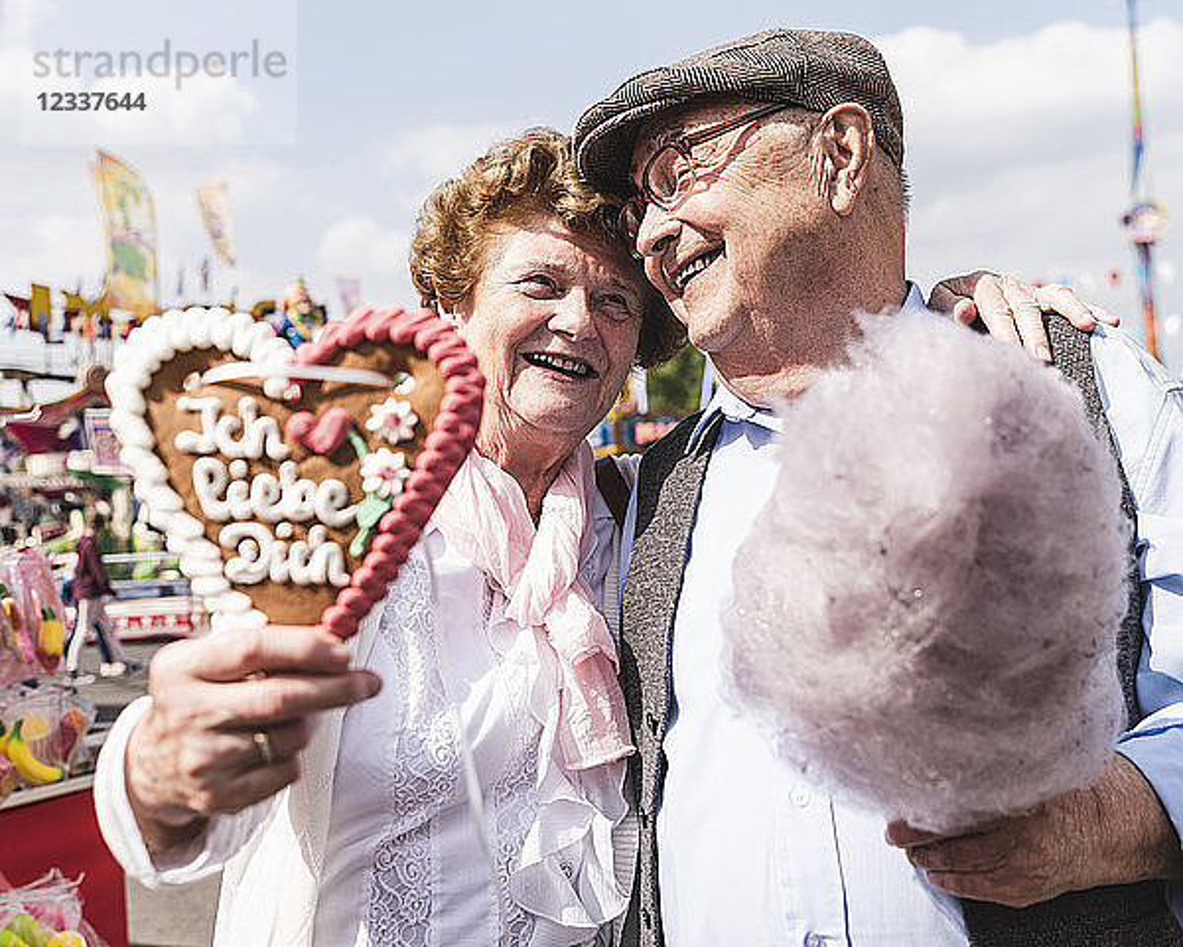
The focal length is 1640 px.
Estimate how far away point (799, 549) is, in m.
0.838
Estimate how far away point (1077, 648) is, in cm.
84.3
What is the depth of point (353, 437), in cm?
96.1
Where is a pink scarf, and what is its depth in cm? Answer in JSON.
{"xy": [545, 590], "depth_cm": 126.0}
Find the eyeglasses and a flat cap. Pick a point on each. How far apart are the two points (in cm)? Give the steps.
Eyeglasses: at (679, 168), depth ~ 126.0 cm
Flat cap: at (744, 77), depth ~ 121.9 cm
Difference across the image ~ 7.6 cm
Depth difference = 126.0 - 121.9 = 4.1 cm
Straight-line distance = sqrt(difference across the image**2 + depth difference**2) = sqrt(7.6**2 + 4.1**2) = 8.6 cm
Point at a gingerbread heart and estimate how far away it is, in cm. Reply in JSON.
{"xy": [292, 454], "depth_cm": 96.3}
